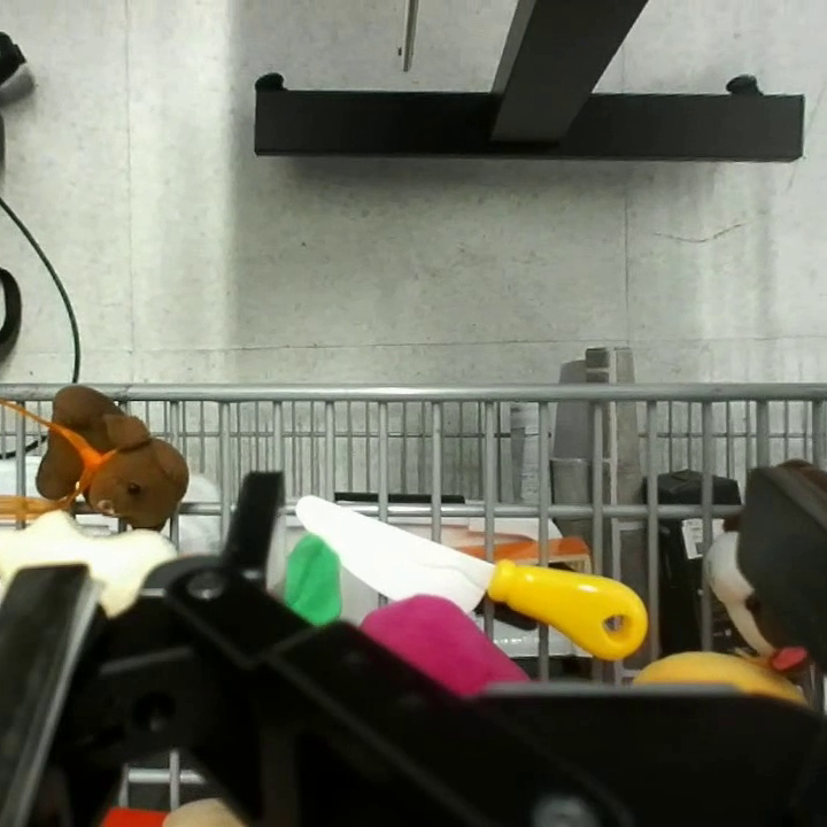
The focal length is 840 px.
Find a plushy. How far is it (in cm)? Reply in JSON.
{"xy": [131, 474], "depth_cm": 29.3}
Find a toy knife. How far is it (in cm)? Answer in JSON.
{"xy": [407, 566], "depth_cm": 31.3}
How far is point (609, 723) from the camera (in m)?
0.095
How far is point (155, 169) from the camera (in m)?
1.041
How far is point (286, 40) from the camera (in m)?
1.032
